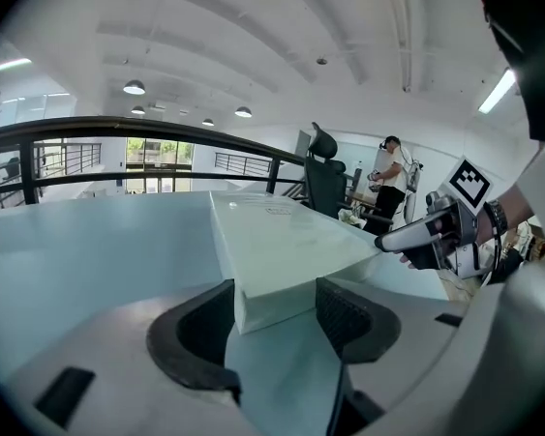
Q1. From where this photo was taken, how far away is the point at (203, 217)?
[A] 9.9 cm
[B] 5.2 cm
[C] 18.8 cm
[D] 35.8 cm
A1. [D]

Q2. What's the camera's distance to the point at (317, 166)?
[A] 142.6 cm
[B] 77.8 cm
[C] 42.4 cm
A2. [B]

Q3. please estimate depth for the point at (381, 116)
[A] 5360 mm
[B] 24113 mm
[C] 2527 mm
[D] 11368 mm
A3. [C]

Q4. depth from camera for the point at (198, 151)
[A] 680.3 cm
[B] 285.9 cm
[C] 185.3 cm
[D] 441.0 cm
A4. [A]

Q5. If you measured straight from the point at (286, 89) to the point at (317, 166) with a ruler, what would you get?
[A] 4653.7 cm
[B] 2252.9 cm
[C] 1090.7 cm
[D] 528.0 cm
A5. [D]

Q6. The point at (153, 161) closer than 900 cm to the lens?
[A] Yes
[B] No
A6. [A]

